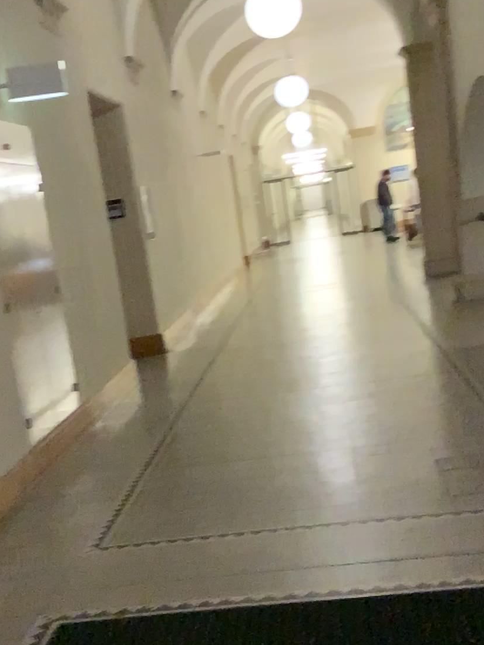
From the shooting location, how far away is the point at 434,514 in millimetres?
4086

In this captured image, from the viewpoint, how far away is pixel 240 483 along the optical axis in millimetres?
4888

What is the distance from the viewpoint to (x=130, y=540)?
425 cm

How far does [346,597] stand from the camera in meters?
3.37

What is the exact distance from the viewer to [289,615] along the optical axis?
3288mm
